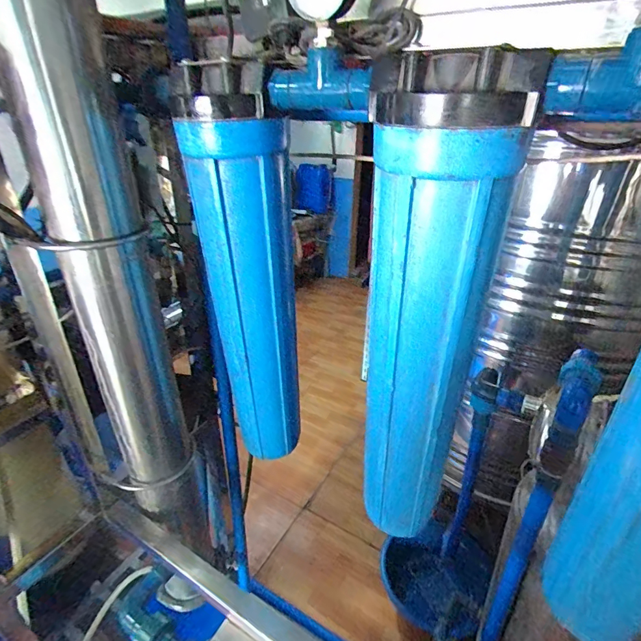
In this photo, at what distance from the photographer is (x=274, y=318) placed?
0.548 m

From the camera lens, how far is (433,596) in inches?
49.62

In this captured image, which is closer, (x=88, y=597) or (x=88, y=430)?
(x=88, y=430)

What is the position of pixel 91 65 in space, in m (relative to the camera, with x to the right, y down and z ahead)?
(-0.241, -0.269, 0.419)

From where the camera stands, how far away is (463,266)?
1.107 ft

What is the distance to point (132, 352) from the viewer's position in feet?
1.920

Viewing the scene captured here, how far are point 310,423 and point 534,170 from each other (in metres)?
1.604

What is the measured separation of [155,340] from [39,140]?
0.288 m

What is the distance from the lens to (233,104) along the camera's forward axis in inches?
15.95

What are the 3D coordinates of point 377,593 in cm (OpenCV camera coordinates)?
(20.7, 99.7, 144.7)

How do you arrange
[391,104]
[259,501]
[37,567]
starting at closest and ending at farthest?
[391,104]
[37,567]
[259,501]

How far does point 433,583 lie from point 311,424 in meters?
1.016

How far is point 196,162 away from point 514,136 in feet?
1.073

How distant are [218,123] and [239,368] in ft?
1.072

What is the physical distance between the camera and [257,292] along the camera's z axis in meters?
0.523

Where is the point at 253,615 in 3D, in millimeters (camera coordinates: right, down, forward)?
(-150, 658, 886)

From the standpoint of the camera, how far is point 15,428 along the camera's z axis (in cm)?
86.2

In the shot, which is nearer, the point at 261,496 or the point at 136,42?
the point at 136,42

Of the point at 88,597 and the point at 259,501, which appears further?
the point at 259,501

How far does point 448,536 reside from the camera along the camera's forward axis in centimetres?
133.3

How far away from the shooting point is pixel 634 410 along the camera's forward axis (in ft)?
1.098

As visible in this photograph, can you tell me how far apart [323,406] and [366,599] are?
3.465 ft

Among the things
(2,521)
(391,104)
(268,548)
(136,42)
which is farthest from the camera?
(268,548)
